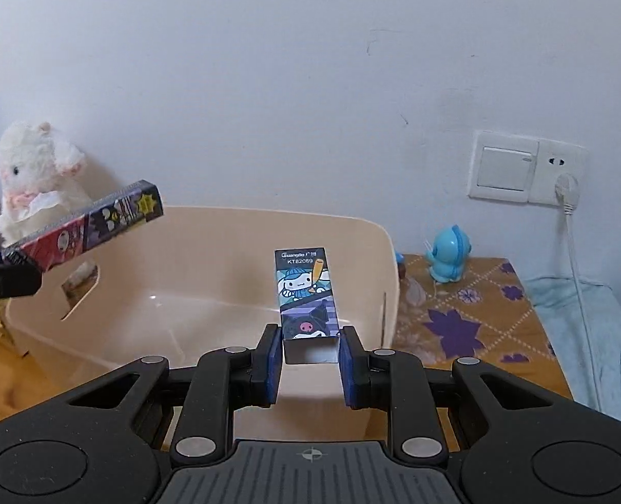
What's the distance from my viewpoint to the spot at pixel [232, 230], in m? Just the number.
0.373

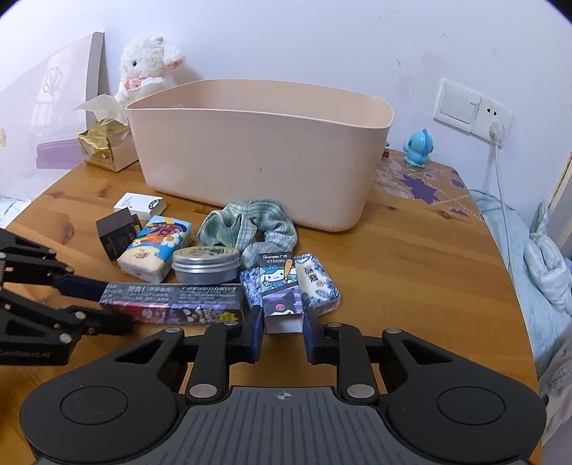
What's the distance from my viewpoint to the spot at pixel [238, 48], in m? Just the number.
0.412

